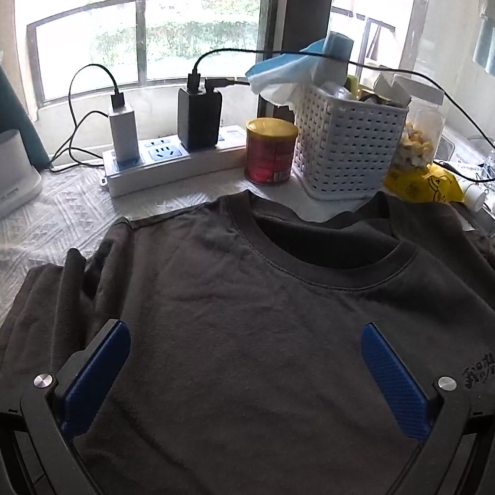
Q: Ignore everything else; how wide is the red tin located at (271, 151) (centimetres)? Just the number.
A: 5.0
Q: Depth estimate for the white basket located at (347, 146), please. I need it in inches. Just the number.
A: 9.3
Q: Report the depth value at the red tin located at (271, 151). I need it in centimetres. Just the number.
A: 26.6
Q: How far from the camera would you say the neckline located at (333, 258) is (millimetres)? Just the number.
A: 208
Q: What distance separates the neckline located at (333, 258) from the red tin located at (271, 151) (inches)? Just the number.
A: 5.0
